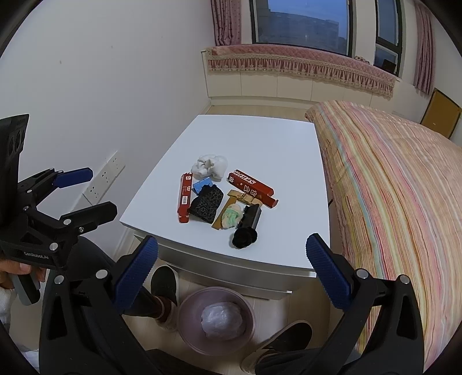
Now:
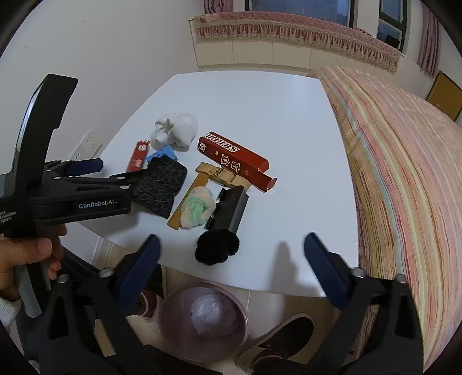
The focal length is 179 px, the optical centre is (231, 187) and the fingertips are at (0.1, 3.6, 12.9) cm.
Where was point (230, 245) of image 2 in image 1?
[253, 236]
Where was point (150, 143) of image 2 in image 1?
[192, 174]
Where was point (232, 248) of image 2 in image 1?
[253, 238]
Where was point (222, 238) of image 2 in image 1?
[249, 231]
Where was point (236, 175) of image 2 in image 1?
[254, 198]
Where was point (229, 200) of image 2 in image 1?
[250, 213]
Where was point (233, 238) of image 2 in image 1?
[254, 232]
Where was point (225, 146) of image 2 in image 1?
[246, 180]
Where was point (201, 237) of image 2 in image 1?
[236, 231]
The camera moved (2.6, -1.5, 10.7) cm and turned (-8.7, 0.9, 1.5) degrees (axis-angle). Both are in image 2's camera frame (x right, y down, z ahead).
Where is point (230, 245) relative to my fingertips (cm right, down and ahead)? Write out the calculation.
In image 1: (253, 236)
Lens distortion: small
With the camera's turn undone = (253, 236) rotated by (8.7, -0.9, -1.5) degrees = (250, 207)
Shift in y = 207 - 245 = -38 px
Pixels from centre = 207 - 187 = 20 px
Depth = (focal length * move down - pixels from centre * move ahead) / shift = (179 * (-1.5) - 20 * 10.7) / (-38) = (-268.5 - 214) / (-38) = -482.5 / (-38) = 12.7 cm
Right of the camera ~ -0.1 cm
Down from the camera ~ 4.3 cm
From the fingertips = (right, down, depth) - fingertips = (-0.1, 4.3, 12.7) - (0.1, 3.6, 12.9) = (-0.2, 0.7, -0.2) cm
Between the fingers? yes
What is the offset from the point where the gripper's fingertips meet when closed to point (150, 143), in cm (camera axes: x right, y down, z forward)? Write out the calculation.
In image 1: (192, 174)
Lens distortion: too large to triangulate
Depth by eye ~ 21.8 cm
Right of the camera ~ -11.0 cm
Down from the camera ~ -5.9 cm
From the fingertips = (right, down, depth) - fingertips = (-11.0, -5.9, 21.8) - (0.1, 3.6, 12.9) = (-11.1, -9.5, 8.9) cm
Between the fingers? no
